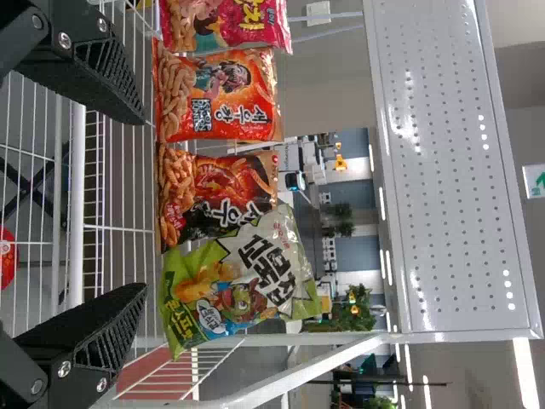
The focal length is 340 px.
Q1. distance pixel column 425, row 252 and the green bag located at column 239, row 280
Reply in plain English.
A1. Roughly 28.1 cm.

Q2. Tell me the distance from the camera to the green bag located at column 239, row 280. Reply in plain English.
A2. Somewhere near 46.1 cm.

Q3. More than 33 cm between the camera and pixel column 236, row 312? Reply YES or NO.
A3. YES

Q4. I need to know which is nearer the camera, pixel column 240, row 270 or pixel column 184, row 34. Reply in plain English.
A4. Closer: pixel column 240, row 270

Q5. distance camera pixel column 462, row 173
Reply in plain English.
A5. That's 51.3 cm.

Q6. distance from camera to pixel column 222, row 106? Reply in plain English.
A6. I'd estimate 53.4 cm.

